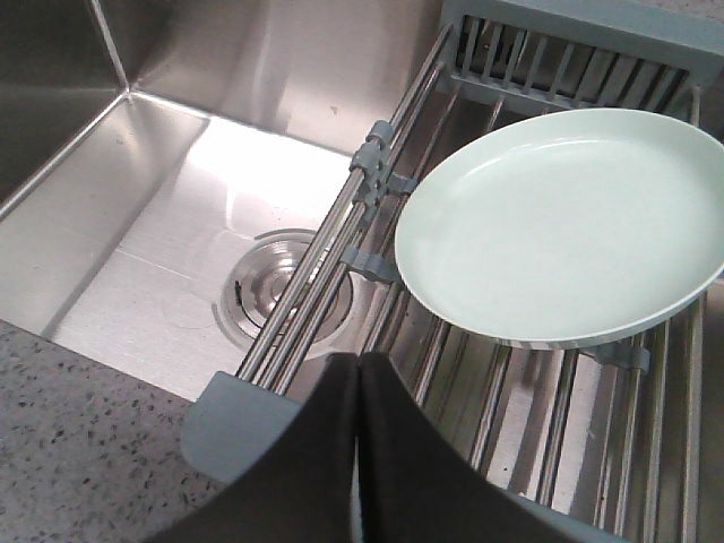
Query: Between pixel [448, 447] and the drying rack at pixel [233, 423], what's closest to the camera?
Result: Pixel [448, 447]
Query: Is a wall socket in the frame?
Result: No
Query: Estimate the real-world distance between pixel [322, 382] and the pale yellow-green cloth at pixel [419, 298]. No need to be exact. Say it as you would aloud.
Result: No pale yellow-green cloth in view
